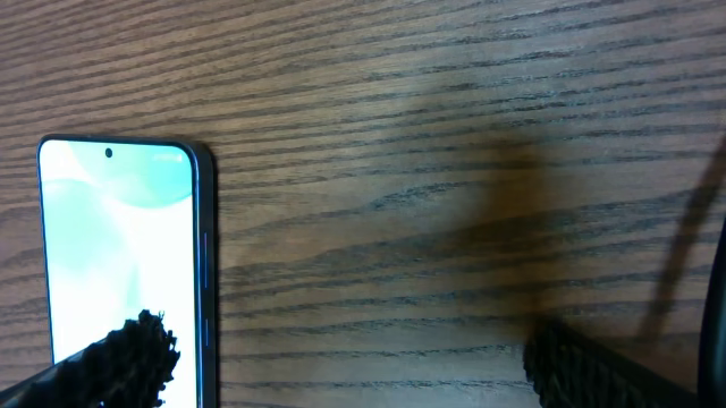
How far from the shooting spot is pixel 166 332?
9.0 centimetres

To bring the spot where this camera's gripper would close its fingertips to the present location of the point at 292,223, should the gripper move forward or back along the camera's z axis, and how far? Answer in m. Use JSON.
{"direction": "forward", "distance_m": 0.021}

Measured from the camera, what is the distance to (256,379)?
128 millimetres

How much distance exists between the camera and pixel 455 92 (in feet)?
0.318

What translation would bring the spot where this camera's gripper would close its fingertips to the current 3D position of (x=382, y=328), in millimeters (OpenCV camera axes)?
(7, 3, 16)

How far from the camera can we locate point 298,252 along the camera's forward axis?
0.383ft

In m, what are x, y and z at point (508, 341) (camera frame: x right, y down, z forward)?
(0.041, 0.038, 0.100)

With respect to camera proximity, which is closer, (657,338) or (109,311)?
(657,338)

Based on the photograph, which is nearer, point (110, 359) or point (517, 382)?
point (110, 359)

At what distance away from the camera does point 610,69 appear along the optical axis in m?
0.086

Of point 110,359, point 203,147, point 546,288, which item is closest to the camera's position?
point 110,359

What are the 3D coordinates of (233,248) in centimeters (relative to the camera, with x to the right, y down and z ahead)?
(-4.3, 1.6, 12.4)

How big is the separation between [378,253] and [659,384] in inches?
2.64

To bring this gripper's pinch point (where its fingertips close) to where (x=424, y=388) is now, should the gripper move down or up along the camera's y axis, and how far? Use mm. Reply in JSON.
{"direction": "down", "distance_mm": 21}

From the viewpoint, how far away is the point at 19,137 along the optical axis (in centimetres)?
14.9

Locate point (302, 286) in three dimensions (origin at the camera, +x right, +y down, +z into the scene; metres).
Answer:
(-0.018, 0.027, 0.118)

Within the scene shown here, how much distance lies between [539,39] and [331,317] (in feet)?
0.317

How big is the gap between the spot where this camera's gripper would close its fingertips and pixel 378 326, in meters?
0.018

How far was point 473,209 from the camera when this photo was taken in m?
0.099

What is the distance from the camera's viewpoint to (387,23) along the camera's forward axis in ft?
0.328

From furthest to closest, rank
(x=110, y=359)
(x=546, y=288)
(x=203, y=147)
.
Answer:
(x=203, y=147) > (x=546, y=288) > (x=110, y=359)

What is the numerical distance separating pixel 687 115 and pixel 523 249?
0.154 feet

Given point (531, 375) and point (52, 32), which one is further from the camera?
point (52, 32)

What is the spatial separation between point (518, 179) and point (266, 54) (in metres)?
0.082

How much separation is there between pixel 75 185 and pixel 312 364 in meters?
0.106

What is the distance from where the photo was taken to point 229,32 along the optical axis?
4.52 inches

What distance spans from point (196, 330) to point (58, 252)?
67 millimetres
